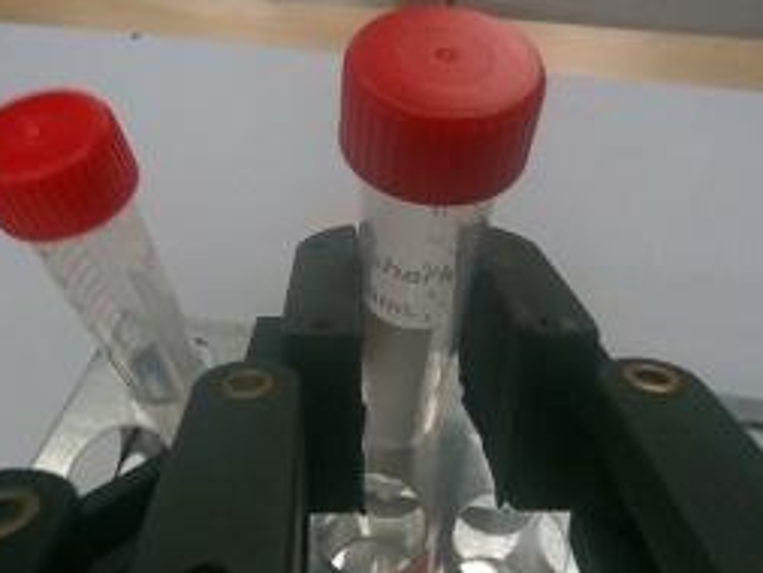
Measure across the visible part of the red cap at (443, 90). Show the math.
Physical size ≈ 2.1 cm
Endpoints: (443, 7), (443, 203)
Size in pixels = 203 − 7 = 196 px
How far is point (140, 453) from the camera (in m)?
0.121
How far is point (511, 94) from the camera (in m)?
0.062
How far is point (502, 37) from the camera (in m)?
0.067
